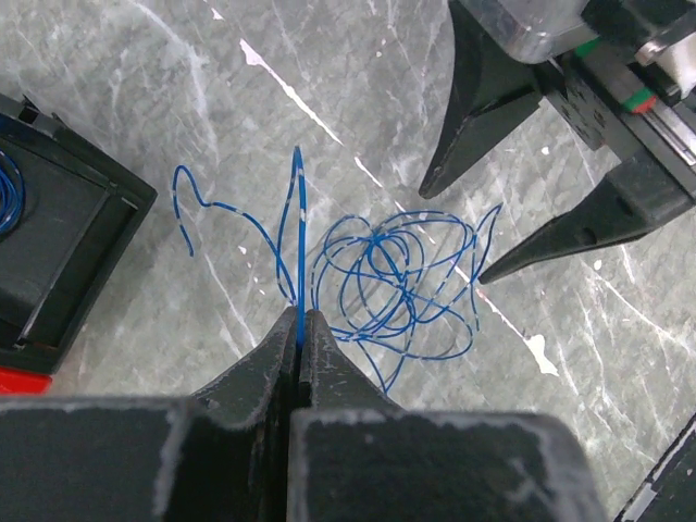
Can you tell me whether the point at (161, 356) or the point at (648, 58) is closer to the camera? Answer in JSON.
=> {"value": "point at (648, 58)"}
Which of these two is further from the camera: the point at (380, 369), the point at (678, 325)? Answer in JSON.
=> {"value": "point at (678, 325)"}
Looking at this photo, what's the depth of the point at (156, 387)? Report lengths in mm. Answer in JSON.
=> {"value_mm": 288}
From where the camera sits, does the point at (165, 209) lie nearer than the point at (430, 74)? Answer in JSON.
=> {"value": true}
Judging from the image, how far is the point at (648, 58) from the point at (430, 74)? Report lengths in mm. Answer in JSON.
=> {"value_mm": 235}
I'm wondering how far the point at (678, 325) is from the point at (156, 387). Report lengths in mm. Answer in JSON.
=> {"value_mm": 386}
